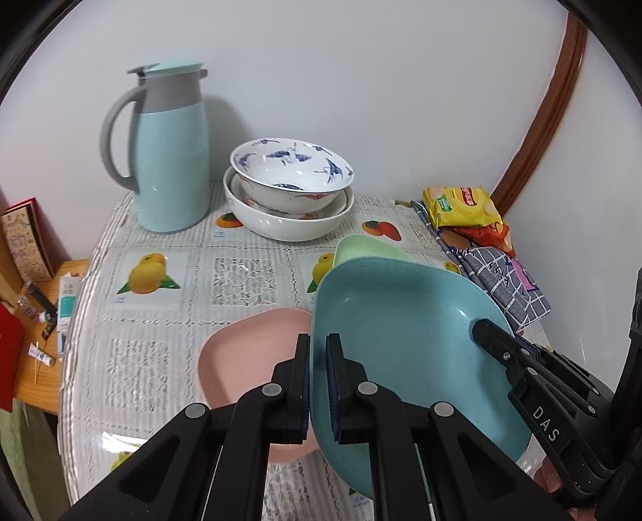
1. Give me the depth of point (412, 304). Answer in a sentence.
The depth is 0.172 m.
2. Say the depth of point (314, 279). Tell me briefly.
0.319 m from the camera.
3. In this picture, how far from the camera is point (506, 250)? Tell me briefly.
About 0.480 m.
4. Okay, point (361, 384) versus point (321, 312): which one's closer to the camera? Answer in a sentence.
Point (361, 384) is nearer the lens.
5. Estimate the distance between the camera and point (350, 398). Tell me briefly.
About 0.074 m.
